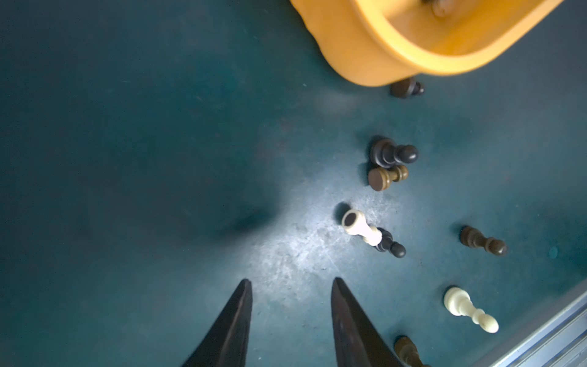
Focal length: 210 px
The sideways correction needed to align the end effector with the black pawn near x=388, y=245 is 7.0 cm to the right.
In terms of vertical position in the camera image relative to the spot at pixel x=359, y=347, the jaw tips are further up.
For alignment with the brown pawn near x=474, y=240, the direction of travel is right.
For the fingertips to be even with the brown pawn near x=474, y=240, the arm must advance 6.4 cm.
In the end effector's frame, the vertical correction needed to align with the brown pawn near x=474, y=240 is 2.7 cm down.
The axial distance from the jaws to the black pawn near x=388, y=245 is 4.9 cm.
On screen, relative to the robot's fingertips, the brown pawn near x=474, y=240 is higher.
